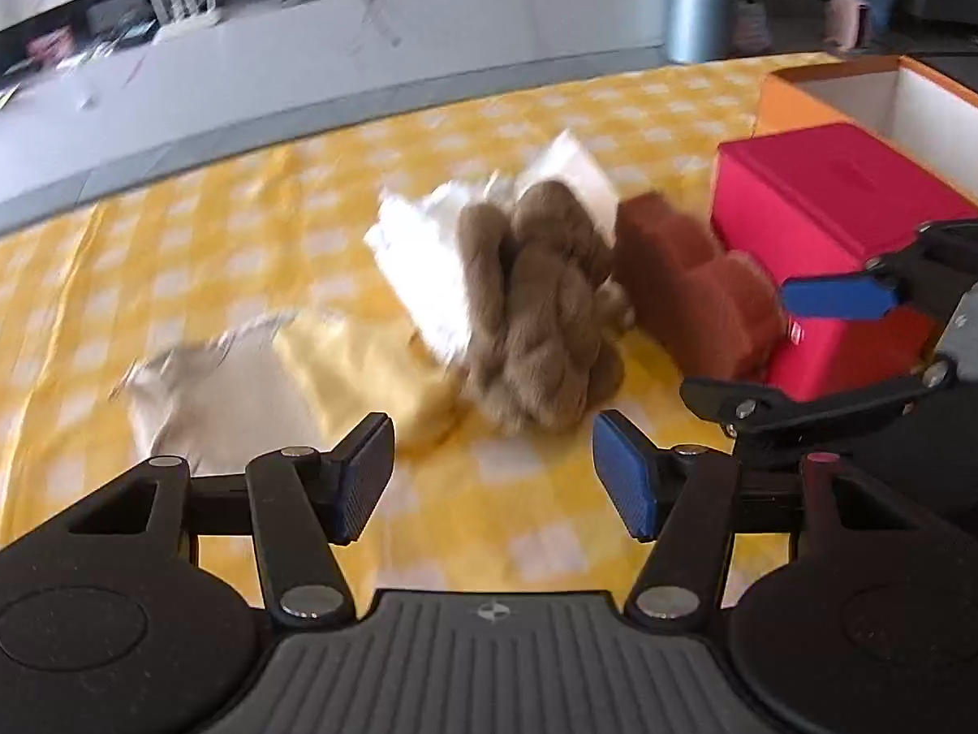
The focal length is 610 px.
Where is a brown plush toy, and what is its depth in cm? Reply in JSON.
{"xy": [540, 360], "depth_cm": 26.8}
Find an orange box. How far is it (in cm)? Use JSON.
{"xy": [942, 125], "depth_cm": 43.0}
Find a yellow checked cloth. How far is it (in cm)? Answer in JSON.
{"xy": [13, 425], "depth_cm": 30.6}
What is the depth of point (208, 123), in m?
1.578
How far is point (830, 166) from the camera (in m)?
0.277
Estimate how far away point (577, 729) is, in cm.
4.5
